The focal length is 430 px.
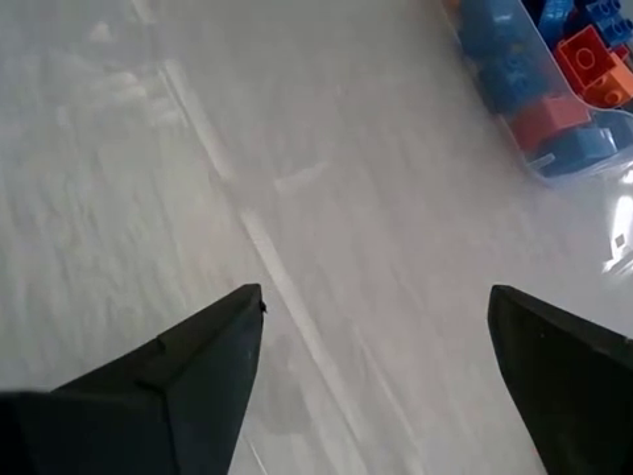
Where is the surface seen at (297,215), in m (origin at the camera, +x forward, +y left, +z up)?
(0.224, 0.010, 0.011)

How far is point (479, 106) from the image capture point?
0.285 m

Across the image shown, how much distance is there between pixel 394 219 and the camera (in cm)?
24.2

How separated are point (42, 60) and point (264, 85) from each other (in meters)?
0.106

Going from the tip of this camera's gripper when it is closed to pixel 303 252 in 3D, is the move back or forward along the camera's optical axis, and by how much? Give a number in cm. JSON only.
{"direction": "forward", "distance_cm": 11.1}

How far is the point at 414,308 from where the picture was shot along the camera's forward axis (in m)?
0.231

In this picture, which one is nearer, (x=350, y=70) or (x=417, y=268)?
(x=417, y=268)

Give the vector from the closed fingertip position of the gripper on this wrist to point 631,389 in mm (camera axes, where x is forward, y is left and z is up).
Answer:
(-47, -32, -5)

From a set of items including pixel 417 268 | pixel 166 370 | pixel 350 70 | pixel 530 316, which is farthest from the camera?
pixel 350 70

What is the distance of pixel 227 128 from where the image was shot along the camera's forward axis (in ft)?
0.740

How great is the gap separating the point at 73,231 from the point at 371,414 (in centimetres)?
16.1

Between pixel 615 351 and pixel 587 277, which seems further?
pixel 587 277

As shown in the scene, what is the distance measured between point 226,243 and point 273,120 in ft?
0.244

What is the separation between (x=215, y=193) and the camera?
0.704 ft

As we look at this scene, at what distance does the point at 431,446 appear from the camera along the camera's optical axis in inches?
8.38

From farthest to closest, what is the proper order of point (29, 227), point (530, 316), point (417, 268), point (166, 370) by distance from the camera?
point (417, 268), point (29, 227), point (530, 316), point (166, 370)

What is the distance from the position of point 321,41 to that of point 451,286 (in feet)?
0.544

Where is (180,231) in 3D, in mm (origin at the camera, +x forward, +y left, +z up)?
(204, 64, 3)

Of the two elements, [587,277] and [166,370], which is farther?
[587,277]

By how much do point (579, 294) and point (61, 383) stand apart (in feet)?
0.946

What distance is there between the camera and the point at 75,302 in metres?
0.184

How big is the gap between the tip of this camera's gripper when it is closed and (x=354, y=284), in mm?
115

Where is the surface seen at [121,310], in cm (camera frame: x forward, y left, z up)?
(18.8, 8.4, -3.2)

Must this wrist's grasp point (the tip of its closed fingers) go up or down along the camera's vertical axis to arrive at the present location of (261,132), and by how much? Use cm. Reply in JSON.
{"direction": "up", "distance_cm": 7.4}

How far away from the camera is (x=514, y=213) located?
10.65 inches

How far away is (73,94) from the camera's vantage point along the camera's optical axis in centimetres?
20.7

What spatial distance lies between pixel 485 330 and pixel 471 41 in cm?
18.8
